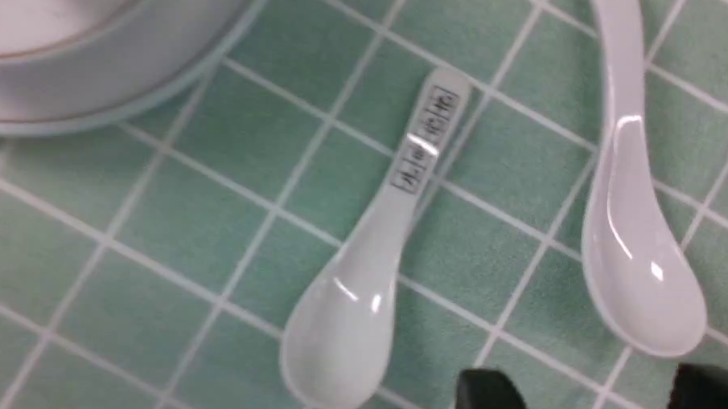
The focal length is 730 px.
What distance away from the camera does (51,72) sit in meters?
0.246

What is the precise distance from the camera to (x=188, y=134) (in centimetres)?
26.9

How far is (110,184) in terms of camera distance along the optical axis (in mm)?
264

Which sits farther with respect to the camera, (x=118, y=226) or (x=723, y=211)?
(x=723, y=211)

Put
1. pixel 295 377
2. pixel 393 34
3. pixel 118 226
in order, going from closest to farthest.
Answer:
pixel 295 377, pixel 118 226, pixel 393 34

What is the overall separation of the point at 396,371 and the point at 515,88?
118mm

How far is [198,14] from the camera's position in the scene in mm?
255

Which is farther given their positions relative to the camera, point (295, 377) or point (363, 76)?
point (363, 76)

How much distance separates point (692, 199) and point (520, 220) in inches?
2.71

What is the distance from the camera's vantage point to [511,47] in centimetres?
29.0

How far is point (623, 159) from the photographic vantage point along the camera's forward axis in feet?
0.920

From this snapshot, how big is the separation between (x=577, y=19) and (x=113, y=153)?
0.186 meters

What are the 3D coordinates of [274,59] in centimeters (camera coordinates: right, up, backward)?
(-3.4, 5.5, -27.7)

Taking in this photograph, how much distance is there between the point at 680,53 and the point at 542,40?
56mm

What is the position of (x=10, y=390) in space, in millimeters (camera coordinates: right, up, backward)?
(-126, -67, -253)

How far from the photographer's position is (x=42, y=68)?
0.805ft

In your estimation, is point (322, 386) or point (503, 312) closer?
point (322, 386)

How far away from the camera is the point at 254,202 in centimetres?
27.0

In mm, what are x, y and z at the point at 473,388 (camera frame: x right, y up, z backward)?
(16, -26, -104)

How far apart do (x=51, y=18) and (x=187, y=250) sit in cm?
9.2

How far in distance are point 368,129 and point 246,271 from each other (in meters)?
0.071

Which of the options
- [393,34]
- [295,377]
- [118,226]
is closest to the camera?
[295,377]

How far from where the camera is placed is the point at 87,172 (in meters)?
0.263
